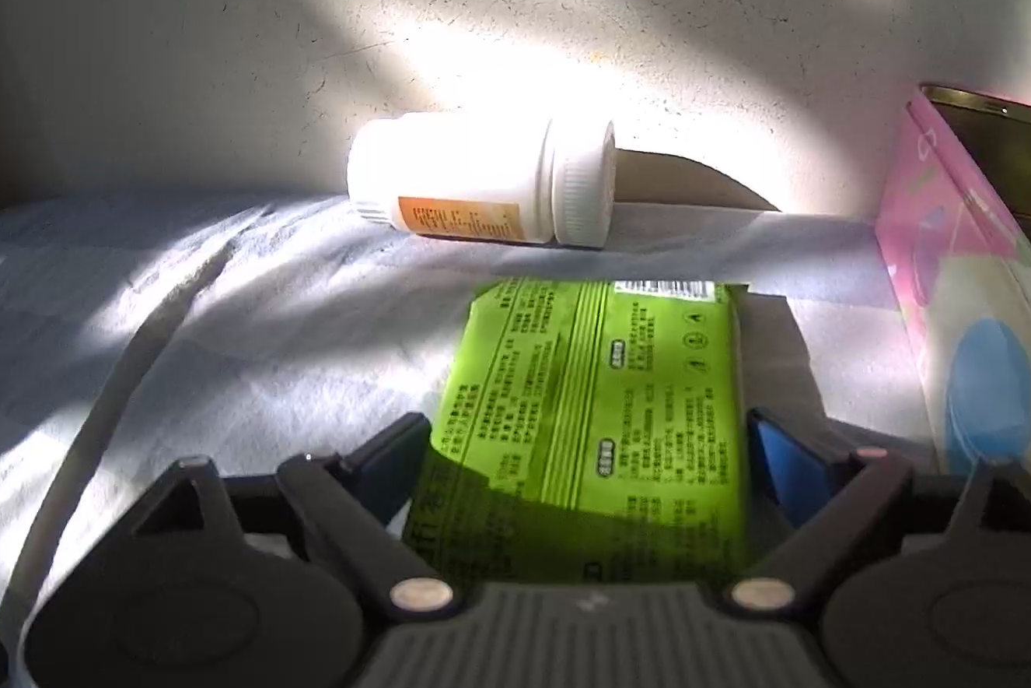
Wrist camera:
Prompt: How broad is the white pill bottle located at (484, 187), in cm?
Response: I'd estimate 4.7 cm.

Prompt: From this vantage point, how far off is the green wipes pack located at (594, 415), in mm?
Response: 121 mm.

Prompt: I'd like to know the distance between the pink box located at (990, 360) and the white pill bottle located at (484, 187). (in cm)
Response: Roughly 16.3 cm.

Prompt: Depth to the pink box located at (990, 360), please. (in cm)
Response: I'd estimate 11.2 cm.

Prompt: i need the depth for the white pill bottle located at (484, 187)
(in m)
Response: Maybe 0.196 m.

